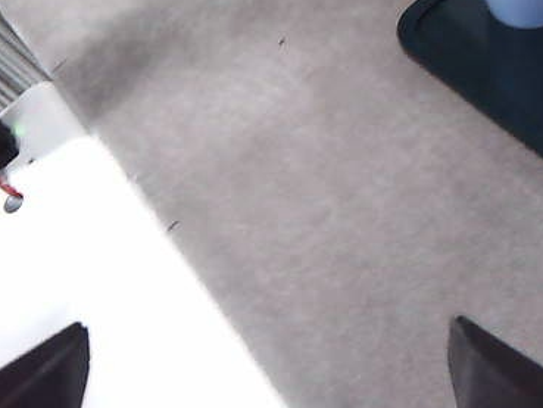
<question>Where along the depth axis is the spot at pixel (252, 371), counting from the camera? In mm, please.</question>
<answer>Looks like 378 millimetres.</answer>
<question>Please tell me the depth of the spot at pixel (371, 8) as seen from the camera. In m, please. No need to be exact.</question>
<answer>The depth is 0.46 metres.</answer>
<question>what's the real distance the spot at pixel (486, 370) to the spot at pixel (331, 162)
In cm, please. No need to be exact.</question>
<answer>Approximately 32 centimetres.</answer>
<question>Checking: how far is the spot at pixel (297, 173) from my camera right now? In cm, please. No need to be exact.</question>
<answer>43 centimetres or so.</answer>
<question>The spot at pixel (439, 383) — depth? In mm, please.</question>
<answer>Around 335 millimetres.</answer>
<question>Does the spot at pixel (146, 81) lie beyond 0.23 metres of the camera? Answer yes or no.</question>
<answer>yes</answer>
